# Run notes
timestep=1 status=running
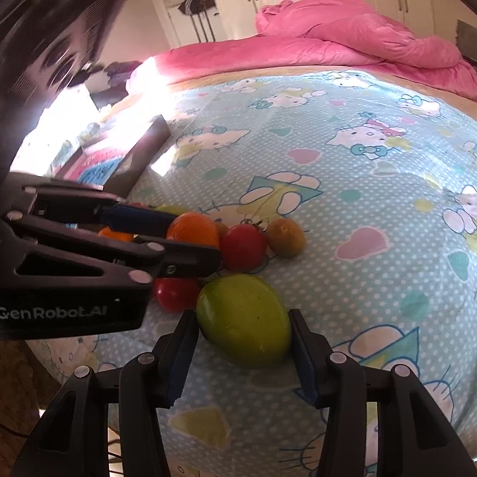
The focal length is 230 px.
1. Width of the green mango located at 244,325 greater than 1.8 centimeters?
yes
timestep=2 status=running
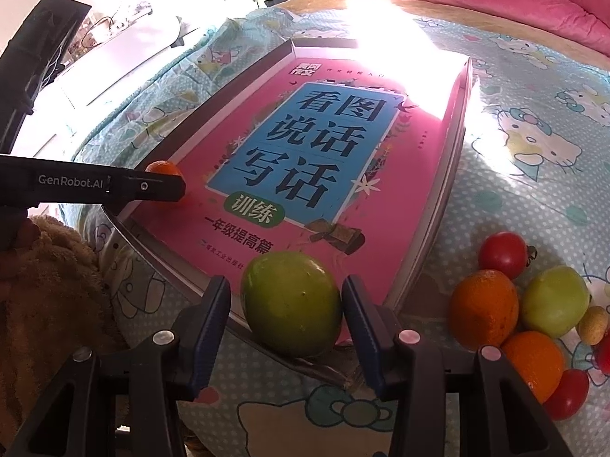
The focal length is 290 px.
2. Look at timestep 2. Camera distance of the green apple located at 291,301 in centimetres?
about 9.4 centimeters
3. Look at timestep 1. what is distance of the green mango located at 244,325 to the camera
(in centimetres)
about 9.2 centimeters
